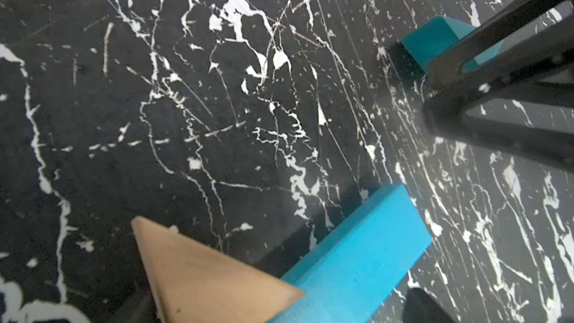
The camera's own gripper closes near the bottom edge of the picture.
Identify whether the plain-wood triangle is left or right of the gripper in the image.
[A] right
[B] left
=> [B]
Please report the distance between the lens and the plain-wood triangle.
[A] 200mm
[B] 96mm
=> [B]
